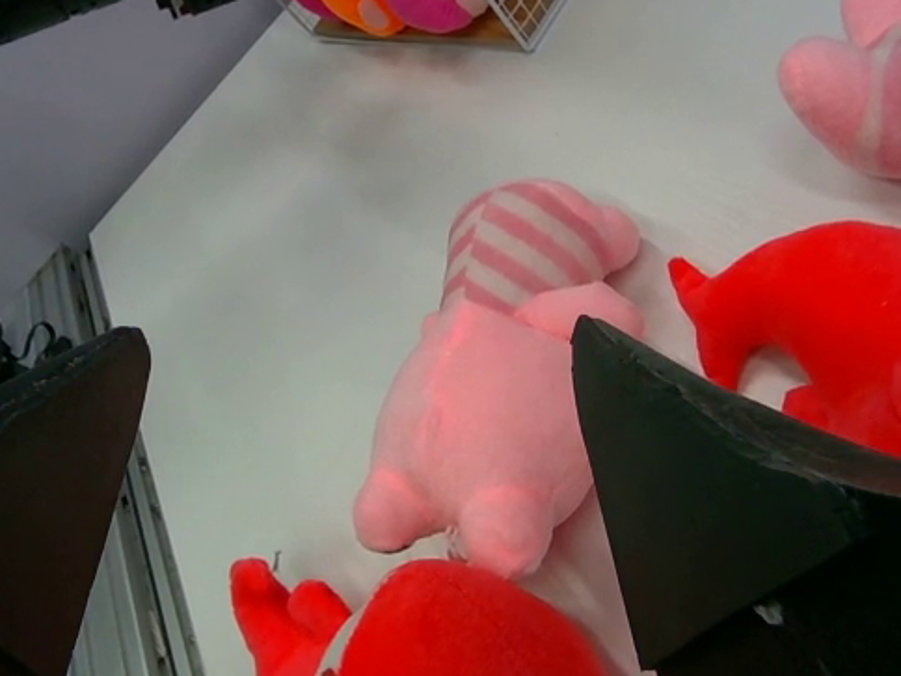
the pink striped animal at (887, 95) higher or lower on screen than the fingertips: higher
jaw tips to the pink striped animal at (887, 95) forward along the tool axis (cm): 14.1
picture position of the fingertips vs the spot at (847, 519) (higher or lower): higher
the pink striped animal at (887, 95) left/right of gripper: right
